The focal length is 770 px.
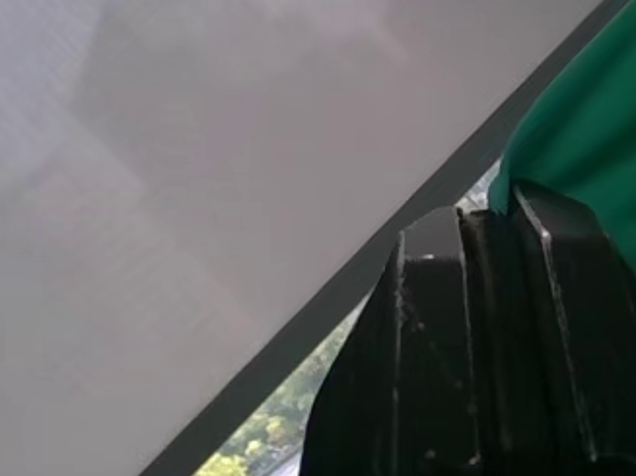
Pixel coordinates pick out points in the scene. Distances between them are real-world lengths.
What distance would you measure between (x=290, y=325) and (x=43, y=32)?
11.70 inches

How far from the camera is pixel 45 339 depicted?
0.628 meters

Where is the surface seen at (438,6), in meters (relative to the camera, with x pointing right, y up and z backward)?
(0.101, 0.194, -0.625)

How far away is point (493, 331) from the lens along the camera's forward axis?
0.234 ft

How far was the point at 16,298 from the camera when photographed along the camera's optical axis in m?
0.623

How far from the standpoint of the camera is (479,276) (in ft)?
0.255

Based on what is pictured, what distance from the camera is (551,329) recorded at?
68mm

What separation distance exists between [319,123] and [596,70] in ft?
1.766

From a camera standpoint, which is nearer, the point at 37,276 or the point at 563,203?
the point at 563,203

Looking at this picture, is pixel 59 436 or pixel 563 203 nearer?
pixel 563 203

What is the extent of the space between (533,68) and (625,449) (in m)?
0.621

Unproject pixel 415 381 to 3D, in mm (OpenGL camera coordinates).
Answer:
(8, -12, -65)

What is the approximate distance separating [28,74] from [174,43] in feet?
0.363

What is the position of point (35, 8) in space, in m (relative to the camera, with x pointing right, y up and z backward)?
(-0.213, 0.175, -0.603)

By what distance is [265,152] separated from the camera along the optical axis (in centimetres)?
62.6

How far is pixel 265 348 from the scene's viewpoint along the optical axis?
641 mm

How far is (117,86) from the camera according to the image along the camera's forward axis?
0.613 meters

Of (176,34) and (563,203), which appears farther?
(176,34)

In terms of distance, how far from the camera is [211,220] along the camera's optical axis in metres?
0.628

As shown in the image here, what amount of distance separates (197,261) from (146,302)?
50mm

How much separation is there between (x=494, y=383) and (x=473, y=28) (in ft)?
1.981
